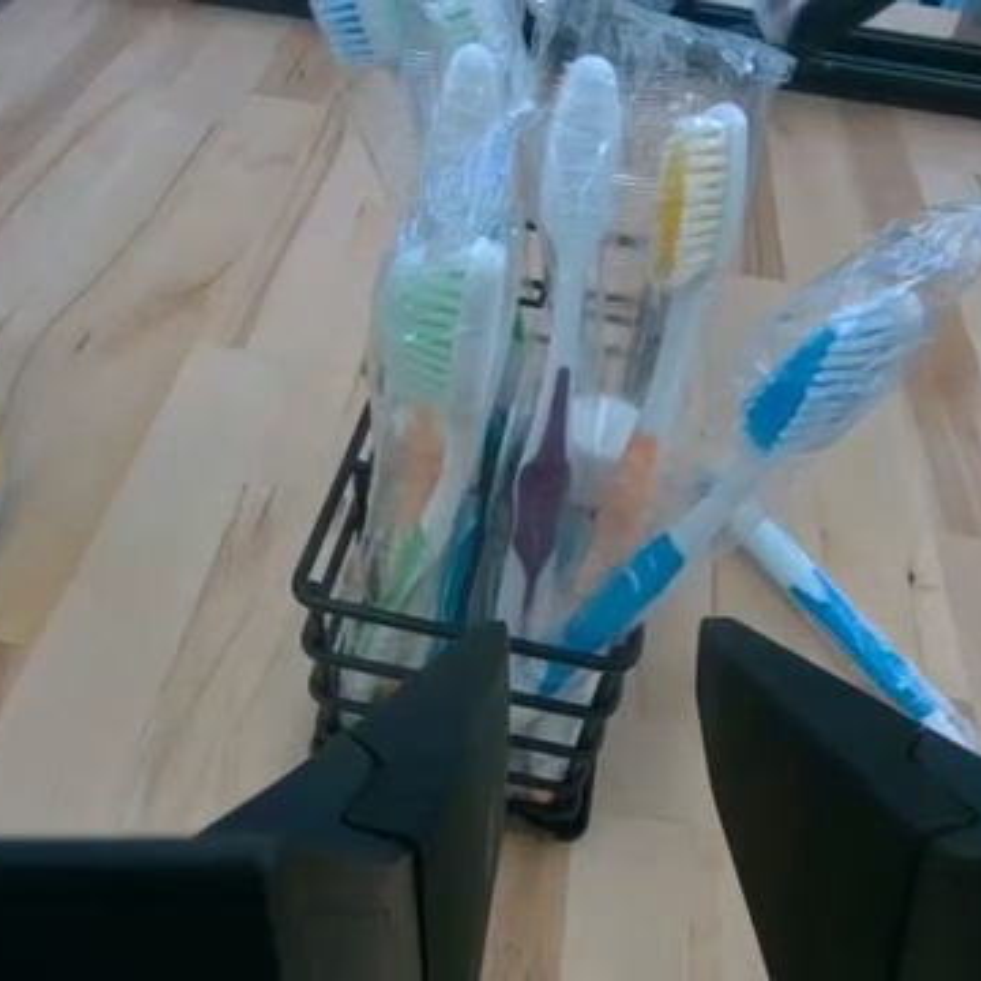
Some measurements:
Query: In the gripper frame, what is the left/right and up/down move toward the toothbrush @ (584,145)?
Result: Move 0.1 centimeters to the left and 6.1 centimeters up.
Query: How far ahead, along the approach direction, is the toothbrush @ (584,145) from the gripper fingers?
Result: Close to 6.3 centimeters.
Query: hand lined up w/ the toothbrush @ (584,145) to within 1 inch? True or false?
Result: False.
